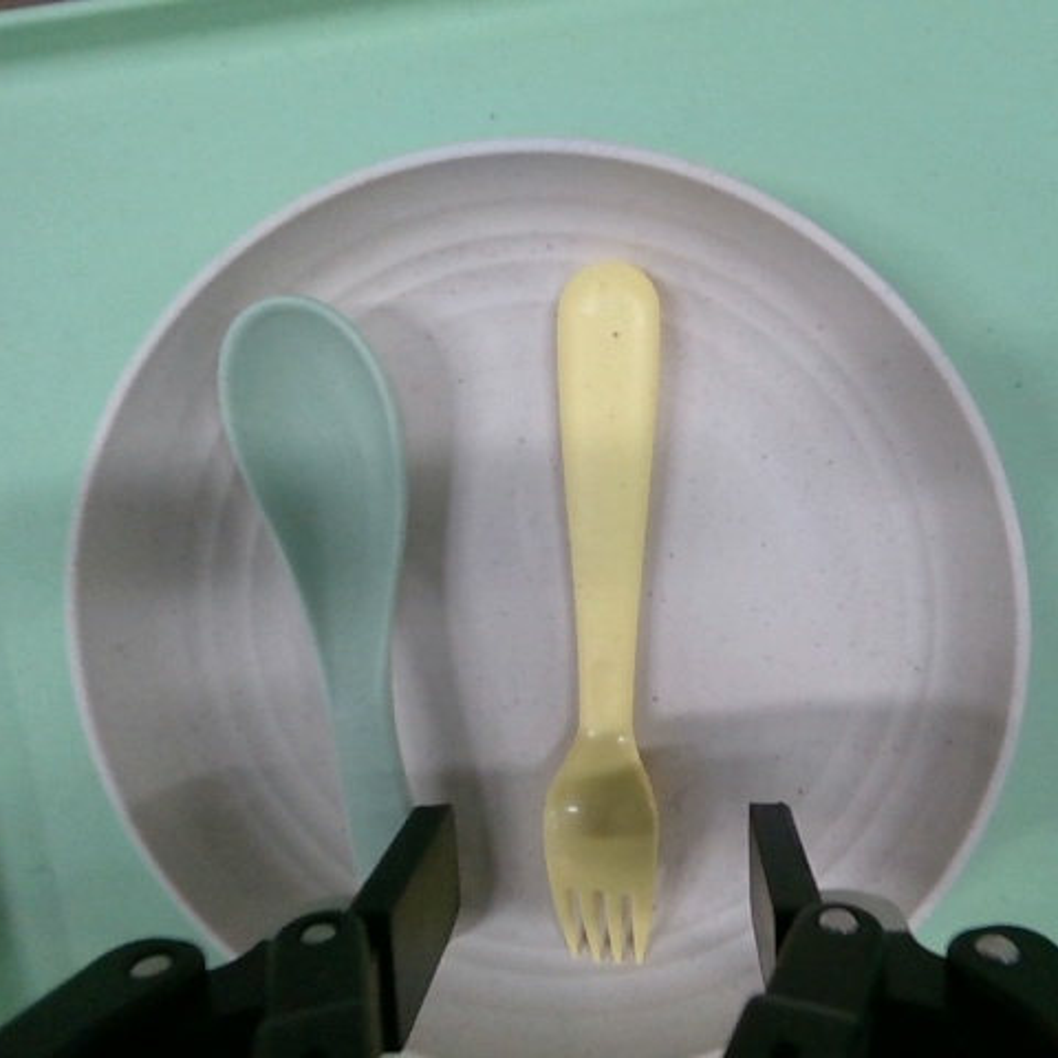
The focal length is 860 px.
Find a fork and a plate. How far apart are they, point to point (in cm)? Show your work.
Fork: pixel (600, 810), depth ≈ 18.7 cm
Plate: pixel (836, 607), depth ≈ 19.1 cm
Gap in the image plane ≈ 6.9 cm
Depth gap = 19.1 − 18.7 = 0.4 cm
Distance = √(gap in the image plane² + depth gap²) = √(6.9² + 0.4²) = 6.9 cm
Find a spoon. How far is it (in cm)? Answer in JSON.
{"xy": [311, 424], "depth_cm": 17.0}
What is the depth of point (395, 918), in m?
0.124
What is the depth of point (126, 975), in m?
0.102
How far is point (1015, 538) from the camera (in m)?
0.165
